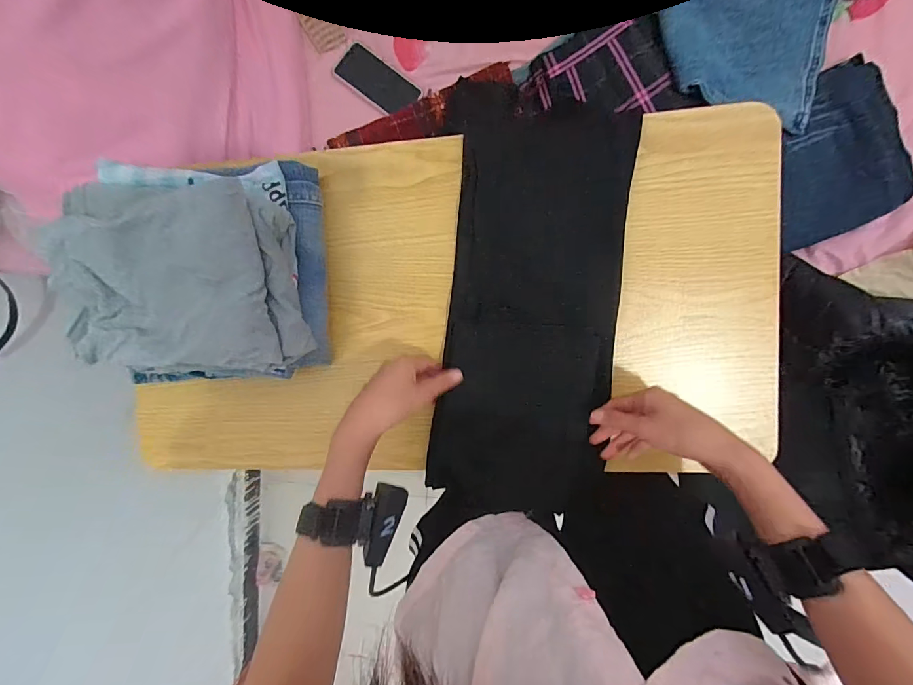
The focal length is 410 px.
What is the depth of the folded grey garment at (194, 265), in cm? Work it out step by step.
Edge pixels: (43, 258), (296, 258)
Physical span across the line of sight ≈ 26.3 cm
Apparent span = 296 − 43 = 253 px
Distance from the camera = focal length × physical span ÷ apparent span = 410 × 26.3 ÷ 253 = 42.6 cm
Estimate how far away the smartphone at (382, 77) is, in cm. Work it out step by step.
Edge pixels: (343, 54), (409, 105)
Physical span across the line of sight ≈ 15.3 cm
Apparent span = √((409 − 343)² + (105 − 54)²) = 83 px
Distance from the camera = focal length × physical span ÷ apparent span = 410 × 15.3 ÷ 83 = 75.6 cm
